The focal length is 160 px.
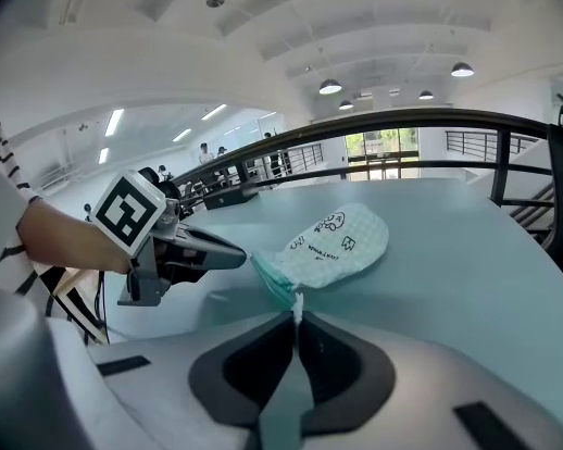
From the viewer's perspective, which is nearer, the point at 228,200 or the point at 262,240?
the point at 262,240

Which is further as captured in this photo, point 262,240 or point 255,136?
point 255,136

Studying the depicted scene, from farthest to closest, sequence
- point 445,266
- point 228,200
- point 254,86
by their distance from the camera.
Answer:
1. point 254,86
2. point 228,200
3. point 445,266

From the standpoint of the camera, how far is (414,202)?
1.174ft

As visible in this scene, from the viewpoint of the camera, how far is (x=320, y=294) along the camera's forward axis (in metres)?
0.205

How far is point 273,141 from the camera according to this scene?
811 mm

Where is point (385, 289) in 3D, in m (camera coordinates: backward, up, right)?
(-0.178, -0.083, 0.132)

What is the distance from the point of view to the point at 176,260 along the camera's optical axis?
187mm

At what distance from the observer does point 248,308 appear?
216 mm

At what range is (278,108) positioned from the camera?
4.521 m

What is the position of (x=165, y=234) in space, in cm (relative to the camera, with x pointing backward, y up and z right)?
(-17.4, -1.0, -13.6)

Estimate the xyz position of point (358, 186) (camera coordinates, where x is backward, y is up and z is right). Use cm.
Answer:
(-57.7, 14.9, 28.9)

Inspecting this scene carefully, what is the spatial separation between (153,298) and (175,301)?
98mm

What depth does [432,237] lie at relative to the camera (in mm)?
228

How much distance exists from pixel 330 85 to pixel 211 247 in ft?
14.199

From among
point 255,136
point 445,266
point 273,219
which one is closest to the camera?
point 445,266

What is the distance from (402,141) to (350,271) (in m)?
8.838

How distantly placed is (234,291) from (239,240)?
0.184 meters

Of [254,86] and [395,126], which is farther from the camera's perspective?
[254,86]

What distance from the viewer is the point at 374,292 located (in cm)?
18.0

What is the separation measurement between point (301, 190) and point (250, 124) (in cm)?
593.8

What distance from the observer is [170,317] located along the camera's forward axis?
0.746 feet

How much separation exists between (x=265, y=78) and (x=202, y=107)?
2.088 meters
